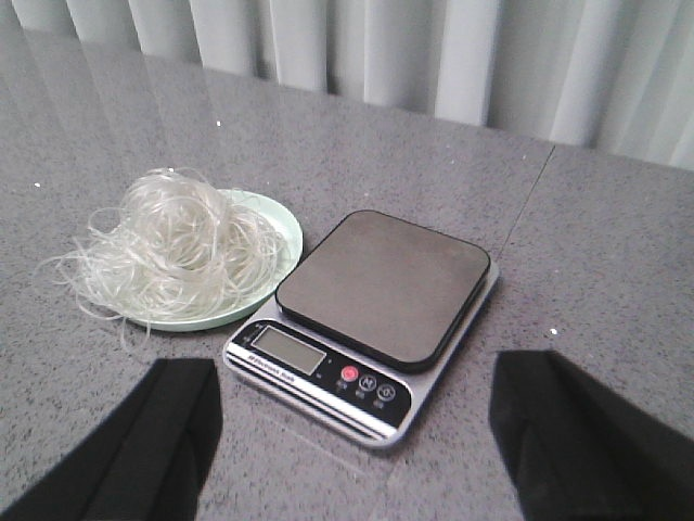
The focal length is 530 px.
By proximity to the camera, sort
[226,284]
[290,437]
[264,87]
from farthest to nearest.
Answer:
1. [264,87]
2. [226,284]
3. [290,437]

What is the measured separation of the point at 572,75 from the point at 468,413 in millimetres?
435

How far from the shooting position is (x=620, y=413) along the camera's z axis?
82 mm

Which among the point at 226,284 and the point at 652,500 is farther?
the point at 226,284

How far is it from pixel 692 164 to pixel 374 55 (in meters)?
0.404

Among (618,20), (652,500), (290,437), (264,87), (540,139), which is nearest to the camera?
(652,500)

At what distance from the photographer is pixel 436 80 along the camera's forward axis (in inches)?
28.52

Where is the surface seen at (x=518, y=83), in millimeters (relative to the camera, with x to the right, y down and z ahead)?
(222, -209, 681)

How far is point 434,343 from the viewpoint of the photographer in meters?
0.377

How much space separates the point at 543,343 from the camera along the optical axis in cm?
42.1

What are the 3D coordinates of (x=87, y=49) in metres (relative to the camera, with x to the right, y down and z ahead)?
(-0.432, -0.334, 0.908)

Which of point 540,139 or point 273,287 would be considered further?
point 540,139

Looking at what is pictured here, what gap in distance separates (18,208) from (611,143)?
681 mm

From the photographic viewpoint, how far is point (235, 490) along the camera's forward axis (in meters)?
0.337

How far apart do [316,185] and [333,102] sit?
0.674 ft

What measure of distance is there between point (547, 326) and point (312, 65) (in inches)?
20.79

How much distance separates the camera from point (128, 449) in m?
0.080

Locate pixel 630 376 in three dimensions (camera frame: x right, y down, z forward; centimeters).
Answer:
(21.1, 9.4, 39.7)

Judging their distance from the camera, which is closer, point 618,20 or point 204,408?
point 204,408

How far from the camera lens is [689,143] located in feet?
1.984

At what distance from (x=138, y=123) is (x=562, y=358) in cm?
70.6

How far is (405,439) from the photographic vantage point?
1.184ft

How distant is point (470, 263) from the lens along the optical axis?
43.8 centimetres
